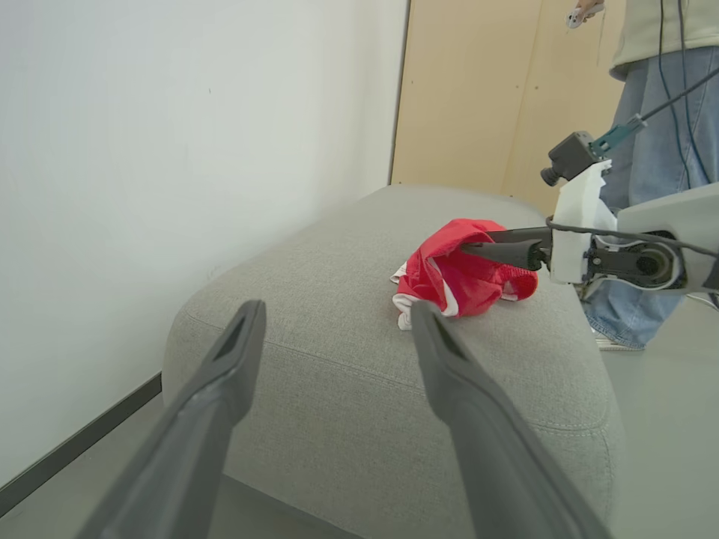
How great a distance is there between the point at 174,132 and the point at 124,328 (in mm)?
403

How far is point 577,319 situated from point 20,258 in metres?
0.813

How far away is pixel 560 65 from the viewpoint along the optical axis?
66.29 inches

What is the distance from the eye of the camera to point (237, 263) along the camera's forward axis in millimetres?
976

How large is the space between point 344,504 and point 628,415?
0.753 m

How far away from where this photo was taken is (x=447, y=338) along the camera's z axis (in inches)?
3.72

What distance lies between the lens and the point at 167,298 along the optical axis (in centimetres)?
77.8

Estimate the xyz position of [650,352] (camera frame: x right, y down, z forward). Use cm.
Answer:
(88.0, 25.3, 109.3)

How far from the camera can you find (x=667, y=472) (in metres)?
0.685

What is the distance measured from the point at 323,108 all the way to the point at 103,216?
0.825 meters

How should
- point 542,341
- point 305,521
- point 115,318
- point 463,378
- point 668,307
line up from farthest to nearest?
1. point 668,307
2. point 115,318
3. point 305,521
4. point 542,341
5. point 463,378

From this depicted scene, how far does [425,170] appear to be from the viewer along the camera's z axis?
6.470ft

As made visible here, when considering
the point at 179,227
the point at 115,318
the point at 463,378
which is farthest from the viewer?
the point at 179,227

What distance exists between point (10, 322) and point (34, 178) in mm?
218

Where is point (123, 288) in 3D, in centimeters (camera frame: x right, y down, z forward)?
(-45.6, 3.6, 67.4)

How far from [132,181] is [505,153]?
1723 mm

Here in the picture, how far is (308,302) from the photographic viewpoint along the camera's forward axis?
0.475m

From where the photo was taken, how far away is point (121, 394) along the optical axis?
714 mm

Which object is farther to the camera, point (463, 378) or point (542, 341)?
point (542, 341)

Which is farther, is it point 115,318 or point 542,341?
point 115,318

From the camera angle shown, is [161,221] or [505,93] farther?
[505,93]

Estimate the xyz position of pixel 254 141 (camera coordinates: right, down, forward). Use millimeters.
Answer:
(-272, -331, 934)

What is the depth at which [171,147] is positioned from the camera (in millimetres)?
711
